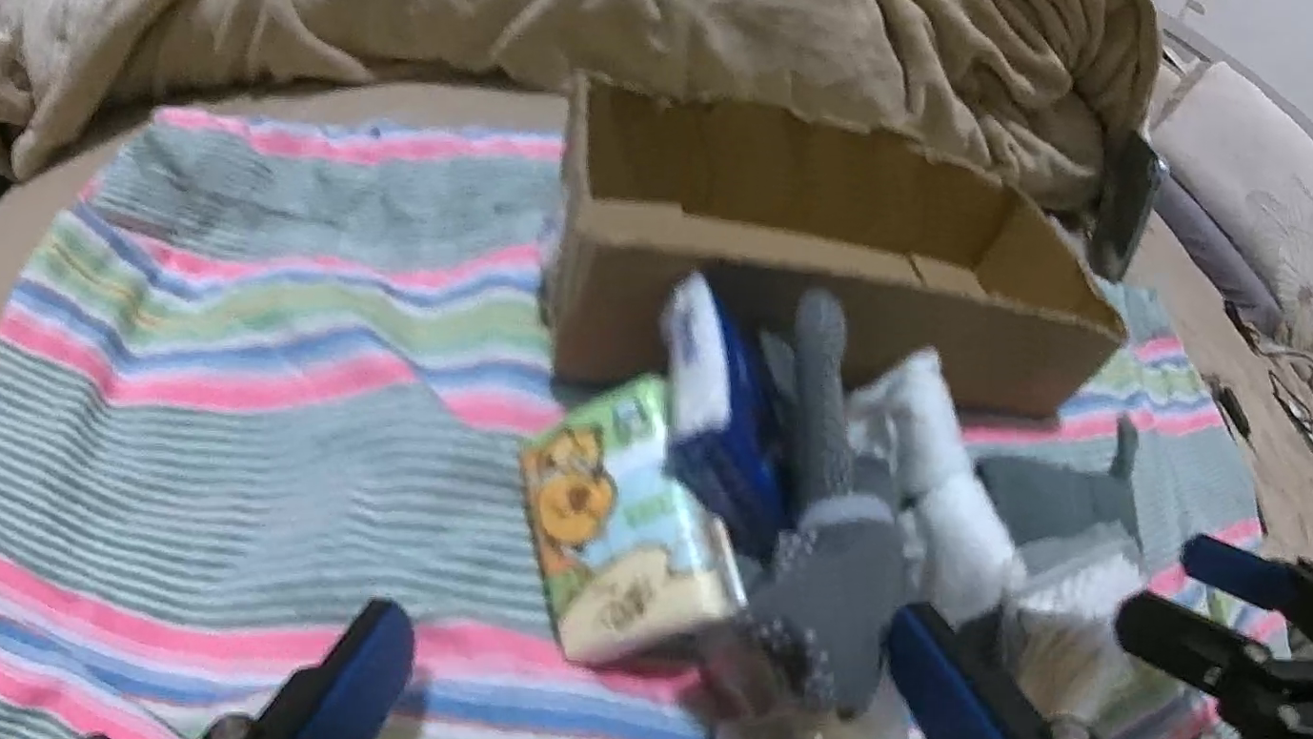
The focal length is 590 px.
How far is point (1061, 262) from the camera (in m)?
0.242
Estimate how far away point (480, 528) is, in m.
0.160
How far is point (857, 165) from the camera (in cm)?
25.5
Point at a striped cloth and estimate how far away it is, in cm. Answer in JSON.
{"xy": [204, 421], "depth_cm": 17.3}
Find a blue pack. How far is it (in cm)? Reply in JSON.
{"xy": [723, 412], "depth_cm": 12.8}
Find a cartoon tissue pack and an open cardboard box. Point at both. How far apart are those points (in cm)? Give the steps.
Cartoon tissue pack: pixel (622, 525), depth ≈ 14.2 cm
Open cardboard box: pixel (802, 268), depth ≈ 15.8 cm
Difference in the image plane ≈ 8.7 cm
Depth difference = 15.8 - 14.2 = 1.6 cm
Distance = √(difference in the image plane² + depth difference²) = √(8.7² + 1.6²) = 8.8 cm
